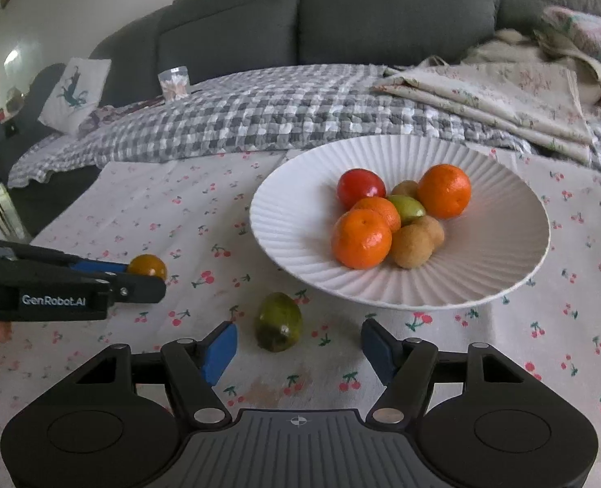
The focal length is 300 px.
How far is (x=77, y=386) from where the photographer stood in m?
0.055

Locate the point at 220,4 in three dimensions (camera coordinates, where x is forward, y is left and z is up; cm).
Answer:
(79.1, 27.7, 83.6)

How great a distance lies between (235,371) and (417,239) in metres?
0.128

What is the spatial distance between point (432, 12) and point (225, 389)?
2.889 ft

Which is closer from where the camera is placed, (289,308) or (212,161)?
(289,308)

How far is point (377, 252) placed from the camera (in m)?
0.163

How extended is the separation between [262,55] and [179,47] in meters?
0.364

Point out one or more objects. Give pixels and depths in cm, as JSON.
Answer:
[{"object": "red tomato", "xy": [360, 187], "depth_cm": 22.1}]

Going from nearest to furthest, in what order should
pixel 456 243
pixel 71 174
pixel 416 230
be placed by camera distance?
pixel 416 230
pixel 456 243
pixel 71 174

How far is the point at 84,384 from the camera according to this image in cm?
5.7

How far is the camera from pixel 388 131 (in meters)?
0.325

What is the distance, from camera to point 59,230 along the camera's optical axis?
1.152ft

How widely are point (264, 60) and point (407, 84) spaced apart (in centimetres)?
62.9

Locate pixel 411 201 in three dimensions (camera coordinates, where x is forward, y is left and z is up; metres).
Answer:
(0.207, -0.079, 0.030)

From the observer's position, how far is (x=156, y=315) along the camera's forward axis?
198 mm

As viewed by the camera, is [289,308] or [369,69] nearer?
[289,308]

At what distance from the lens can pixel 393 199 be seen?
0.213m

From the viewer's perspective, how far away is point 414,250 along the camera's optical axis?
167 mm
